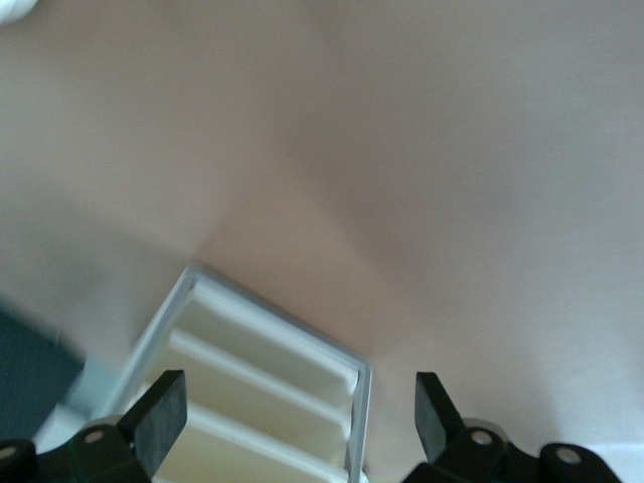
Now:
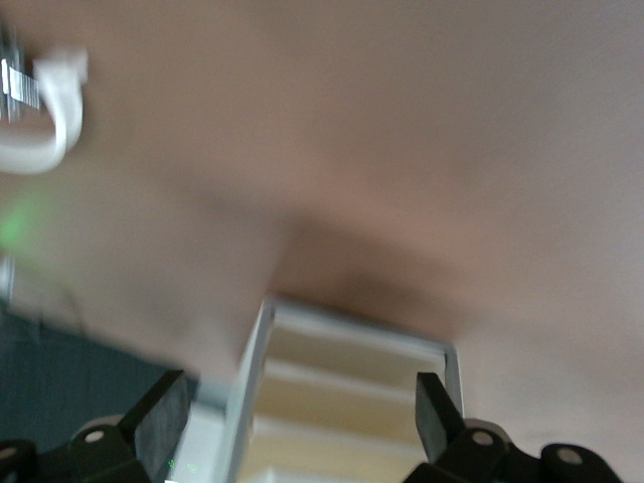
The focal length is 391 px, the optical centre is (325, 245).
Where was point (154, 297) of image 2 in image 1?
[59, 239]
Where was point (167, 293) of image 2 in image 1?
[77, 237]
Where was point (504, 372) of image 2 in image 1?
[409, 404]
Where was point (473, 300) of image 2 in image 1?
[401, 312]
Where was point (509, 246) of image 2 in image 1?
[451, 256]
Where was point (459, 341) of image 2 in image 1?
[374, 360]
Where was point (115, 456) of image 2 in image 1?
on the gripper
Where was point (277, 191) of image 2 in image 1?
[239, 136]
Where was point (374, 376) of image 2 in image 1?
[284, 377]
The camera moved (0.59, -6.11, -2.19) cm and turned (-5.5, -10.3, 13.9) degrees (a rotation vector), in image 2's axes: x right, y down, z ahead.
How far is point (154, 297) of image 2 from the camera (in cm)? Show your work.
Same point in image 1: (59, 239)
Lens distortion: small
Corrected for the turn = (59, 239) rotated by (5.5, 10.3, -13.9) degrees = (153, 254)
Shift in y = 254 - 297 = -43 px
Pixels from centre = 254 - 245 = 9 px
Depth = (focal length * move down - pixels from centre * move ahead) / shift = (391 * (-6.11) - 9 * (-2.19)) / (-43) = (-2389.01 - (-19.71)) / (-43) = -2369.3 / (-43) = 55.1 cm
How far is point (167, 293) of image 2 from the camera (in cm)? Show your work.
Same point in image 1: (77, 237)
Lens distortion: small
Corrected for the turn = (77, 237) rotated by (5.5, 10.3, -13.9) degrees = (166, 249)
Shift in y = 249 - 293 = -44 px
Pixels from centre = 249 - 245 = 4 px
Depth = (focal length * move down - pixels from centre * move ahead) / shift = (391 * (-6.11) - 4 * (-2.19)) / (-44) = (-2389.01 - (-8.76)) / (-44) = -2380.25 / (-44) = 54.1 cm
